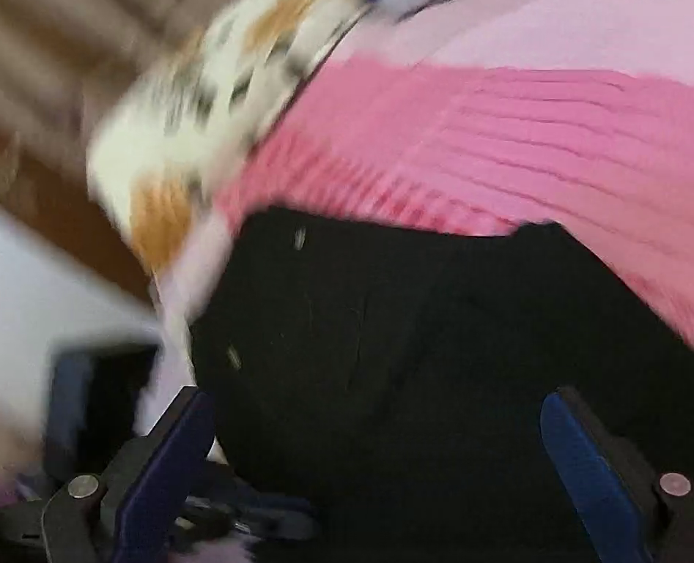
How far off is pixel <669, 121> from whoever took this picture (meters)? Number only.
0.202
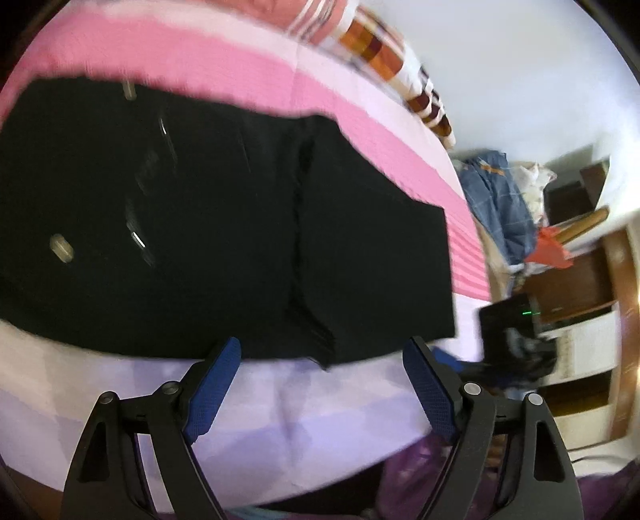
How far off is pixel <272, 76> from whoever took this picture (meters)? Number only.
0.238
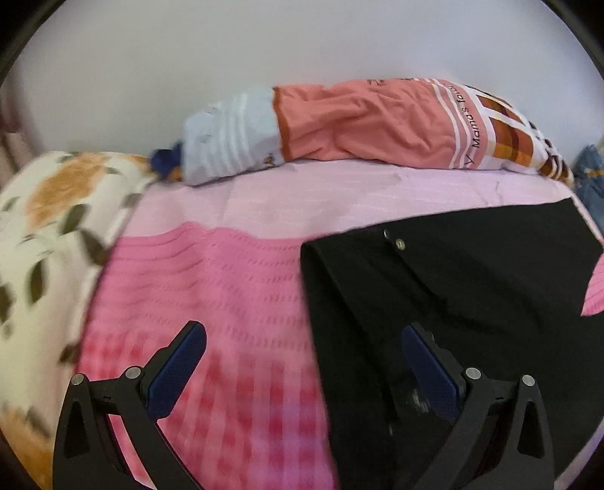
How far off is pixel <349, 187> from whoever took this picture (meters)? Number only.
0.287
